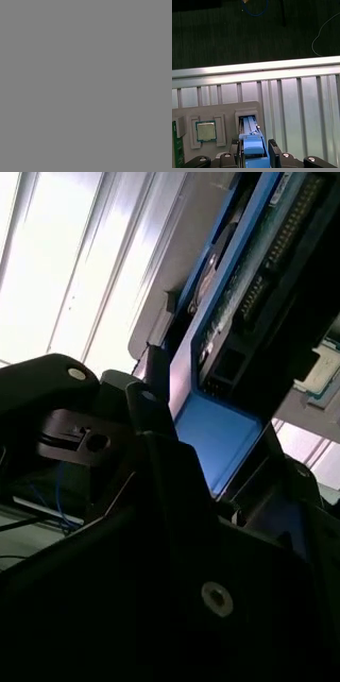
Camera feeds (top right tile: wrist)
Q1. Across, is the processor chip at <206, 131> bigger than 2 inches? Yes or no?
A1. no

